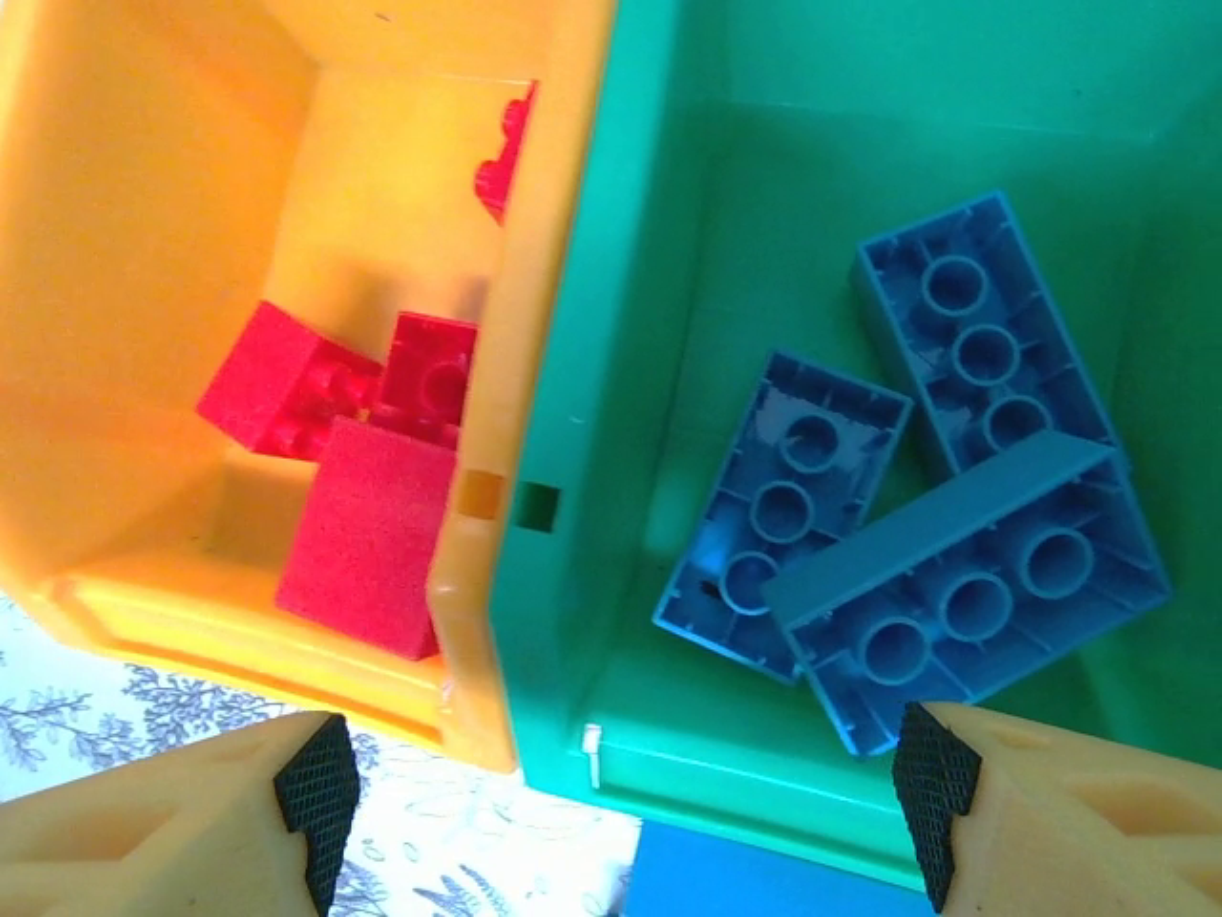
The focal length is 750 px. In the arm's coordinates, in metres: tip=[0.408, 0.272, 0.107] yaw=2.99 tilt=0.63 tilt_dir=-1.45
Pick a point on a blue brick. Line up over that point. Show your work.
Blue brick: pixel (799, 478)
Going straight down, the gripper lands at: (677, 682)
Error right in the image ~ 0.026 m
Error up in the image ~ 0.041 m
Image right, in the arm's axes = (cos(yaw), sin(yaw)) = (cos(2.99), sin(2.99)) = (-0.989, 0.151)
Image up, in the arm's axes = (-sin(yaw), cos(yaw)) = (-0.151, -0.989)
Move = error right * image right + error up * image up = 0.026 * (-0.989, 0.151) + 0.041 * (-0.151, -0.989) = (-0.032, -0.037) m
New position = tip + move = (0.408, 0.272) + (-0.032, -0.037) = (0.376, 0.235) m
Length of the move = sqrt((-0.032)**2 + (-0.037)**2) = 0.049 m
Lined up already (within 0.02 m)? 0.049 >= 0.02, so no
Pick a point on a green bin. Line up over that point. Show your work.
Green bin: pixel (778, 132)
Going straight down, the gripper lands at: (677, 682)
Error right in the image ~ 0.026 m
Error up in the image ~ 0.132 m
Image right, in the arm's axes = (cos(yaw), sin(yaw)) = (cos(2.99), sin(2.99)) = (-0.989, 0.151)
Image up, in the arm's axes = (-sin(yaw), cos(yaw)) = (-0.151, -0.989)
Move = error right * image right + error up * image up = 0.026 * (-0.989, 0.151) + 0.132 * (-0.151, -0.989) = (-0.046, -0.127) m
New position = tip + move = (0.408, 0.272) + (-0.046, -0.127) = (0.362, 0.145) m
Length of the move = sqrt((-0.046)**2 + (-0.127)**2) = 0.135 m
Lined up already (within 0.02 m)? 0.135 >= 0.02, so no
